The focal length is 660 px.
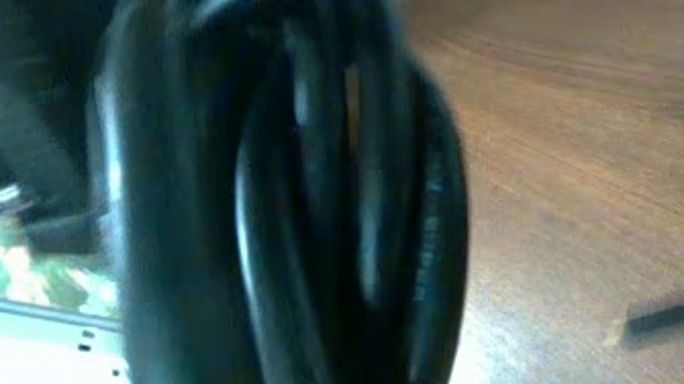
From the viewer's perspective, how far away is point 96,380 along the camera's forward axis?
44.6cm

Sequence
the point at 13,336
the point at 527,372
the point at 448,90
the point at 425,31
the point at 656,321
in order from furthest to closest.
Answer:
the point at 425,31
the point at 448,90
the point at 527,372
the point at 13,336
the point at 656,321

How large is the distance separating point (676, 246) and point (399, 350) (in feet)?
1.314

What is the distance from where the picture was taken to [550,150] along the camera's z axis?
54.0 cm

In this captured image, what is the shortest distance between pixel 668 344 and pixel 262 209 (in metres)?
0.392

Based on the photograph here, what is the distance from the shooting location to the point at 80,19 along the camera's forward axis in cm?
14.8

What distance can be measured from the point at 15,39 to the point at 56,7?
11 mm

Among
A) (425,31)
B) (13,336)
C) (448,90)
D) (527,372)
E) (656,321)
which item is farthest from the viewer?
(425,31)

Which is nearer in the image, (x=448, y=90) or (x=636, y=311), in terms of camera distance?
(x=636, y=311)

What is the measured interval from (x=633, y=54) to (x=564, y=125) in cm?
7.7

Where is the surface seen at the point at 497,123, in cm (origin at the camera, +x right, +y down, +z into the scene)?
(14.3, -6.4, 60.5)

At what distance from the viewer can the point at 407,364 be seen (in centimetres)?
7.4

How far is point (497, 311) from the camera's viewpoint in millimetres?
508

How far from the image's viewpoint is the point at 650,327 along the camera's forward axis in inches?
16.06

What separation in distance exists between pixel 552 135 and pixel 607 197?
3.48 inches

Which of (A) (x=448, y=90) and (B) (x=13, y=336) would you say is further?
(A) (x=448, y=90)

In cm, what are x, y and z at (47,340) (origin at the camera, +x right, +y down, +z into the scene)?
(-19.1, 9.5, 44.1)

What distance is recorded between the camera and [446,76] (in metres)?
0.707

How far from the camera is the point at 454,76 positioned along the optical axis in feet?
2.275

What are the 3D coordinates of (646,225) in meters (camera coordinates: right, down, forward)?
(0.203, 0.022, 0.441)

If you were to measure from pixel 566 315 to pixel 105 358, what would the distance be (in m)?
0.312

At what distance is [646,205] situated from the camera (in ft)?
1.467
